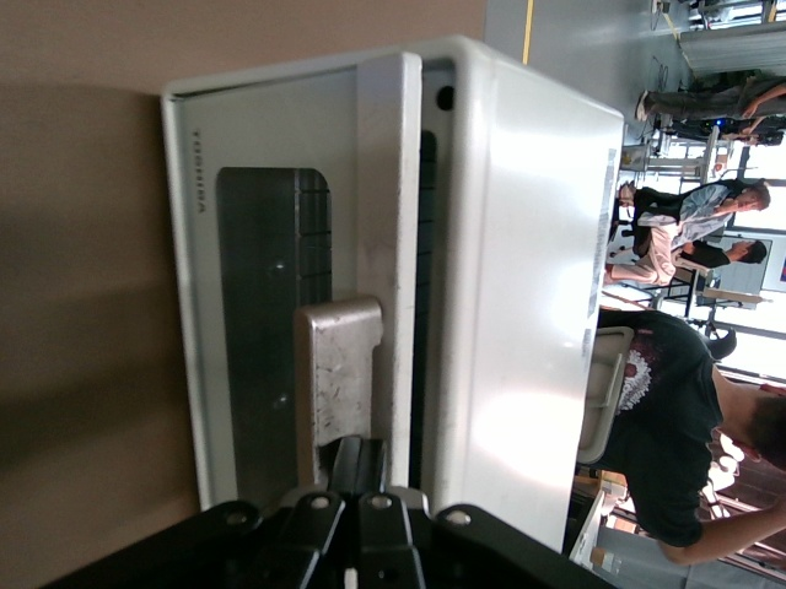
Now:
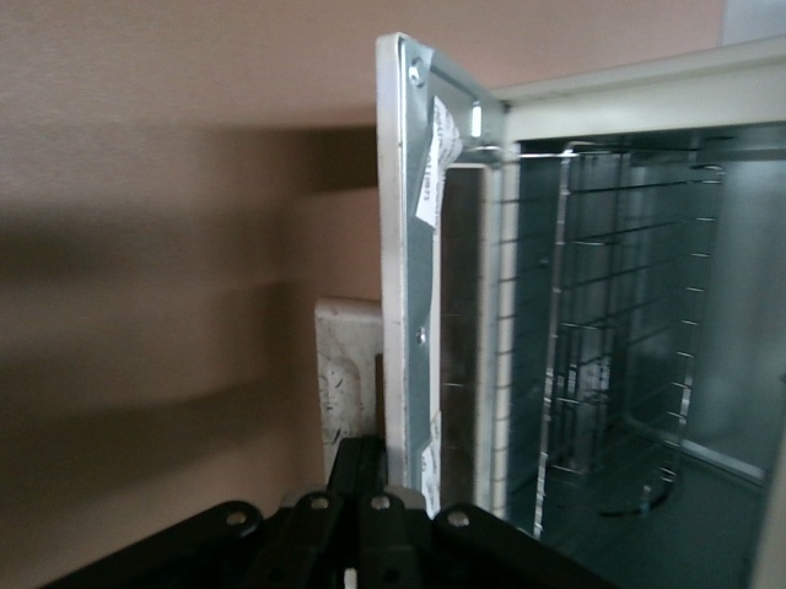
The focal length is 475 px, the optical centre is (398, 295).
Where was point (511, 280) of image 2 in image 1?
[219, 286]
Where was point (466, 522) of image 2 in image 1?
on the gripper
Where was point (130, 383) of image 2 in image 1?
out of view
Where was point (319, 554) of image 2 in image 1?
on the gripper
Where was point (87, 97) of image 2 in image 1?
out of view
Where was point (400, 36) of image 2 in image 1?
moved
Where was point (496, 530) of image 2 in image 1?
on the gripper
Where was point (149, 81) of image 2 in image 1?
out of view
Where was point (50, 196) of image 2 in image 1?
out of view
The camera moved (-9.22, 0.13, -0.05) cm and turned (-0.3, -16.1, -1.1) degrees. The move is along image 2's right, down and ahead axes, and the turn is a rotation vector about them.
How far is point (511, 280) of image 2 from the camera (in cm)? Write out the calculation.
Same point in image 1: (219, 286)
Lens distortion: small
Corrected for the turn = (219, 286) rotated by (0.3, 16.1, 1.1) degrees = (360, 282)
Disparity in x = 360 − 511 = -151 px
Pixels from centre = 360 − 398 = -38 px
Depth = (focal length × move right − pixels from centre × move ahead) / disparity = (475 × (-9.22) − (-38) × (-0.05)) / (-151) = (-4379.5 − 1.9) / (-151) = -4381.4 / (-151) = 29.0 cm
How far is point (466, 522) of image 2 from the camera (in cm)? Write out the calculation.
Same point in image 1: it moves with the camera, so can't triangulate
Depth ≈ 9.9 cm
